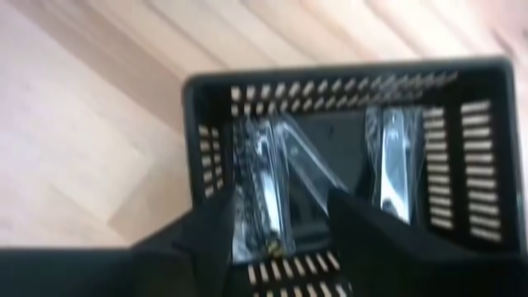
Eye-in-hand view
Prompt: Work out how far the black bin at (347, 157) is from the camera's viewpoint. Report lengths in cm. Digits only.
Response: 16.8

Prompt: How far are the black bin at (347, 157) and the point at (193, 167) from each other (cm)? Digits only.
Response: 10.0

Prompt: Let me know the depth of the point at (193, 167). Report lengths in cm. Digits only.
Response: 11.0

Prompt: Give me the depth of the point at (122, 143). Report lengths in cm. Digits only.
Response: 15.5

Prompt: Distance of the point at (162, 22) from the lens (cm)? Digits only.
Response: 15.8

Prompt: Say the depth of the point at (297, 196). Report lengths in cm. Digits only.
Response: 16.0

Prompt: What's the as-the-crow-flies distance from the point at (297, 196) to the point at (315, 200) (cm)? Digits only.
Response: 1.2

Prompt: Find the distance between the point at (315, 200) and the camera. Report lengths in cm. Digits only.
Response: 16.3

